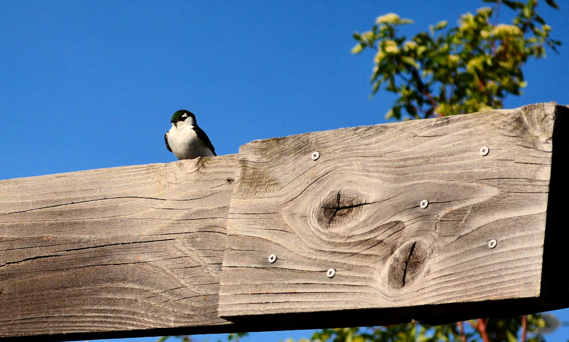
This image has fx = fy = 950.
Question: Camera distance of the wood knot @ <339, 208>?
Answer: Looks like 151.2 centimetres.

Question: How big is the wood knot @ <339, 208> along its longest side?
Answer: That's around 8.5 centimetres.

